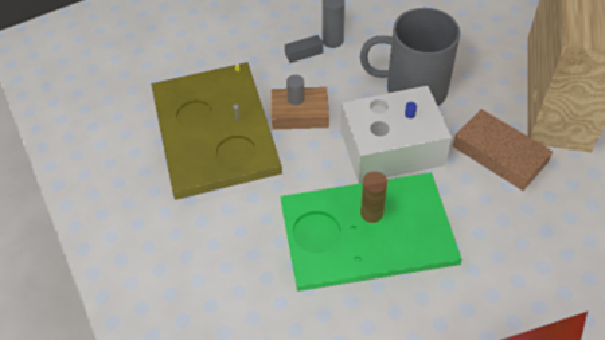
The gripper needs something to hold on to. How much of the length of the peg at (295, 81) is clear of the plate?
3.3 centimetres
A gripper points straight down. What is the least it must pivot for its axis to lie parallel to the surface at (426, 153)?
0 deg
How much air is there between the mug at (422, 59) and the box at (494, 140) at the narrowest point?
4.9 centimetres
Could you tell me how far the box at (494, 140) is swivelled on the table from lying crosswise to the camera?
43 deg
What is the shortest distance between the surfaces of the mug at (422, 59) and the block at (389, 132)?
0.6 centimetres
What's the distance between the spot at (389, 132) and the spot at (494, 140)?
12.8 centimetres
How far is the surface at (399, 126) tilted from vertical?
90 deg
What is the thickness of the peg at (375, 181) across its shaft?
2.6 centimetres
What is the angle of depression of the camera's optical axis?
55 deg
